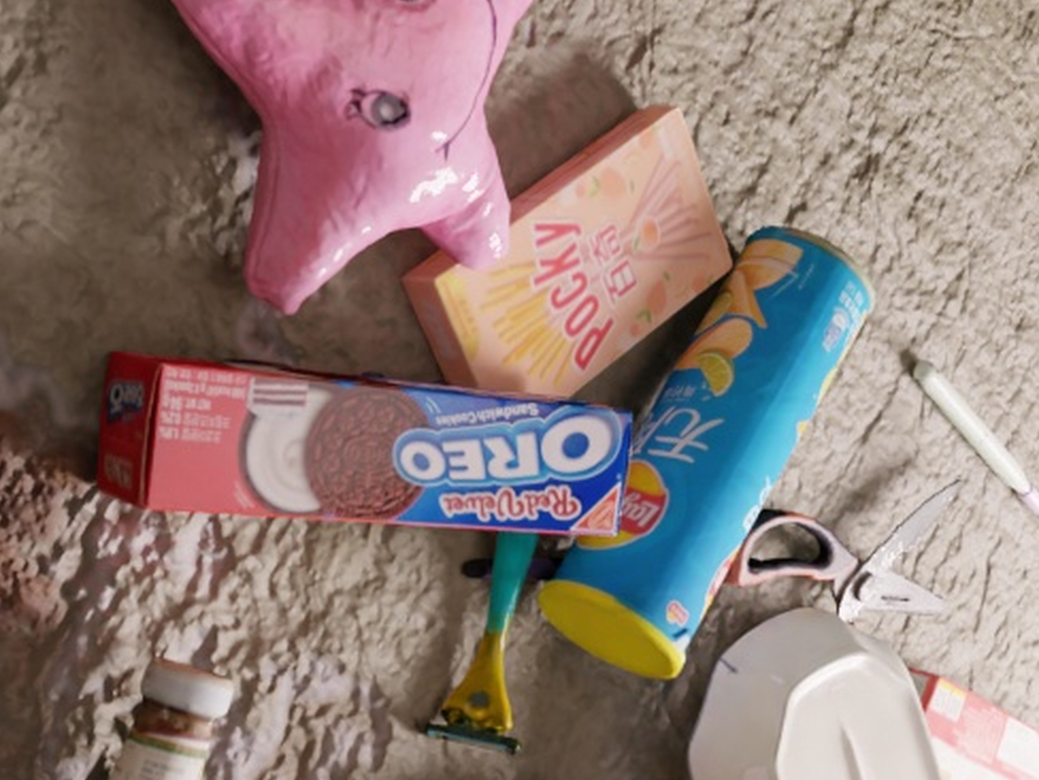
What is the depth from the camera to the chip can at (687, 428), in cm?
89.8
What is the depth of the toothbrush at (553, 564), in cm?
92.5
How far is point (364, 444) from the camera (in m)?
0.738
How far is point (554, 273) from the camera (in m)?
0.847
